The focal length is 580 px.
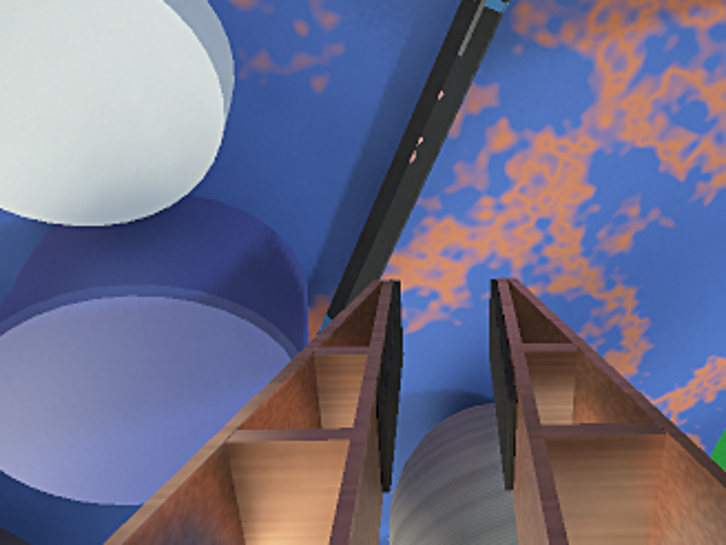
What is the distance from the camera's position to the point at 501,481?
132mm

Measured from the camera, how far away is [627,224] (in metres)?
0.133

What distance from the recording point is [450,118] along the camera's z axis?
102mm

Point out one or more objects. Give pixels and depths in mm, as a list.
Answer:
- cap (60, 76): 84 mm
- pencil (452, 72): 97 mm
- cylinder (131, 348): 102 mm

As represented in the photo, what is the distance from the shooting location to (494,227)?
0.129 meters

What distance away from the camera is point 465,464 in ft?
0.450

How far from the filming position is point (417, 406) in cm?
16.6
